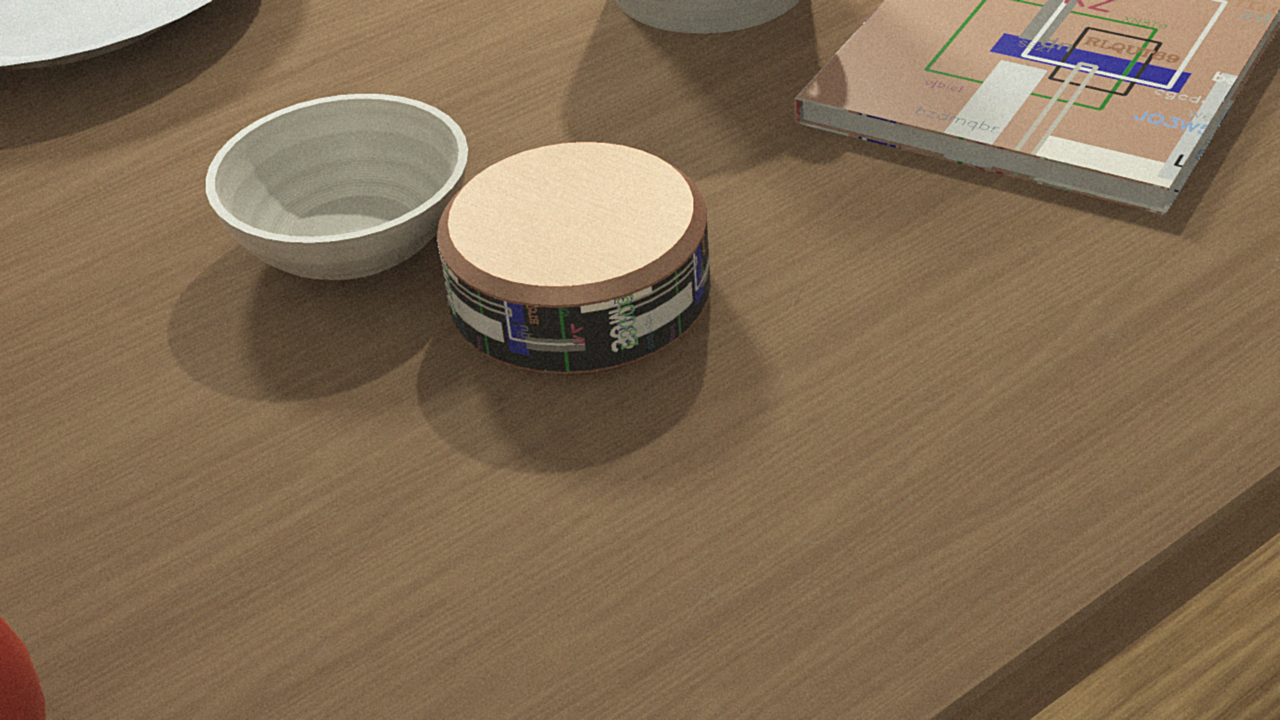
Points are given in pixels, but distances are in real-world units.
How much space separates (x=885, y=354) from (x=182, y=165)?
0.28m

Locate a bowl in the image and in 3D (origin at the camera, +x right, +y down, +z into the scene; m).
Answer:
(339, 183), at (-0.105, -0.062, 0.656)

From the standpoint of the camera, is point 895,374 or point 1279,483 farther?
point 895,374

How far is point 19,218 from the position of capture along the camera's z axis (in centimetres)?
66.7

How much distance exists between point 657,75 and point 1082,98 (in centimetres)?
15.9

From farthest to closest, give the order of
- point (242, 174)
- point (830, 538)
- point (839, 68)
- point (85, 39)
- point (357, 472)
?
point (85, 39) → point (839, 68) → point (242, 174) → point (357, 472) → point (830, 538)

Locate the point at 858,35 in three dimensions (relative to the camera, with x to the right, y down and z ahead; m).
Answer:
(0.082, -0.122, 0.701)

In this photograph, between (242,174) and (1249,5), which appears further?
(1249,5)

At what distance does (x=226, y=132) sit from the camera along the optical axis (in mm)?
701

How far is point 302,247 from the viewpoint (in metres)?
0.59

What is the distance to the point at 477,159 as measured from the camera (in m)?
0.68

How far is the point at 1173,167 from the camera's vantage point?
622 mm

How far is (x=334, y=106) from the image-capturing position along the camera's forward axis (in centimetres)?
65.2

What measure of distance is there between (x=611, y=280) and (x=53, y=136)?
26.8 centimetres

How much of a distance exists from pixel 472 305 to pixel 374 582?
0.322 feet

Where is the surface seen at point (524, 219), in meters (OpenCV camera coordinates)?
(-0.036, -0.044, 0.584)

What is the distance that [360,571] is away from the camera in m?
0.52

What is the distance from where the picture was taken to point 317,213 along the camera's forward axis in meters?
0.65
